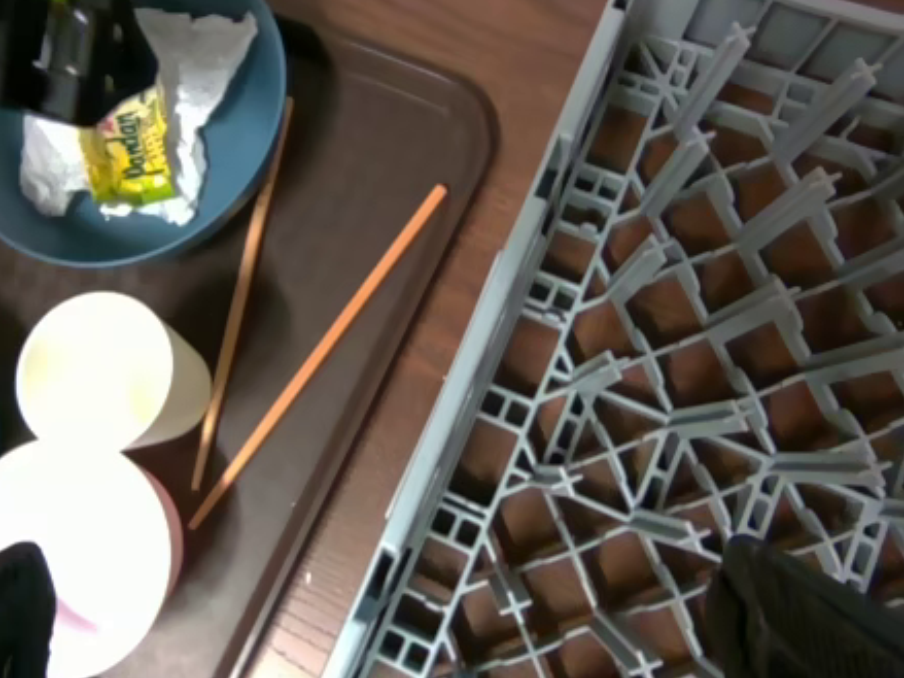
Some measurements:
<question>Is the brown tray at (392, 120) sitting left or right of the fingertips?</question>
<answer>right</answer>
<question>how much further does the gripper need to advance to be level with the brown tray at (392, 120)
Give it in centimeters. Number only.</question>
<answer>35.5</answer>
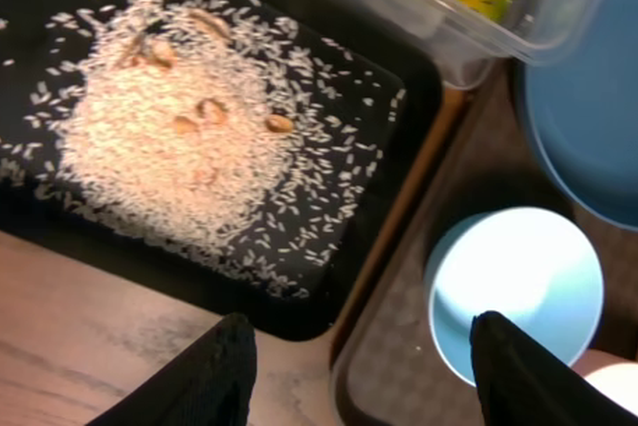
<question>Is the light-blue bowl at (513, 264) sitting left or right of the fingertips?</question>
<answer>right</answer>
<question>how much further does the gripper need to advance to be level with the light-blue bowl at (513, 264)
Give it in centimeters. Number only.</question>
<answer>19.7</answer>
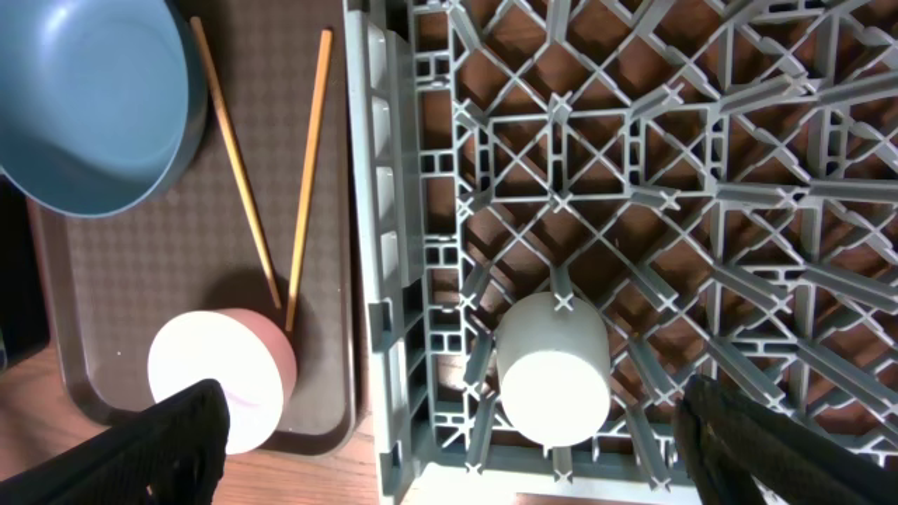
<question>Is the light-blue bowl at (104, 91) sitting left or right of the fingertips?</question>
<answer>left</answer>
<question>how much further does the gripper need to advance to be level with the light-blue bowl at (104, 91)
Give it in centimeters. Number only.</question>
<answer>33.2</answer>
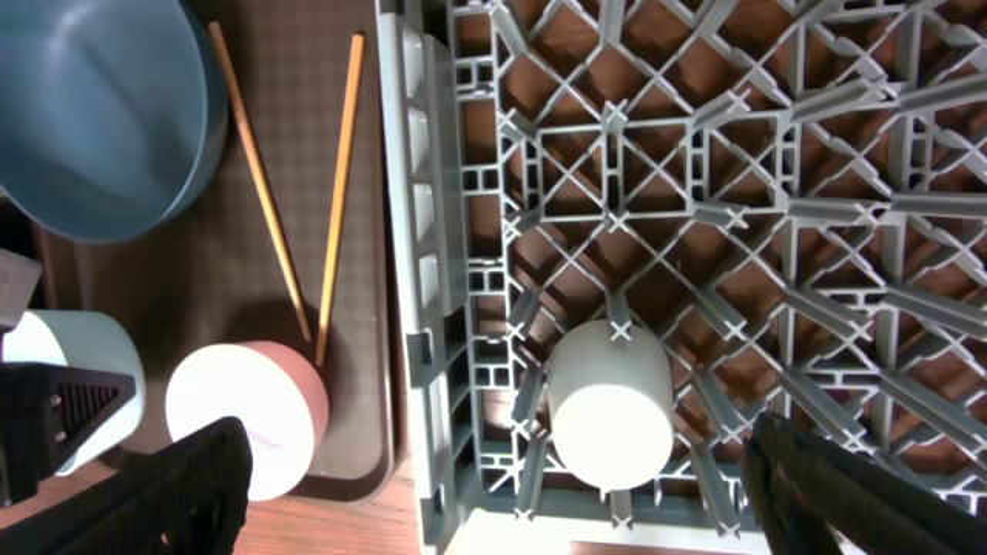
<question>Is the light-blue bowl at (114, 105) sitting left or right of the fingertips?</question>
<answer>left</answer>
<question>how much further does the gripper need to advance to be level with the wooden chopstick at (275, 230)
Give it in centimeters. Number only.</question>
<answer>28.2</answer>
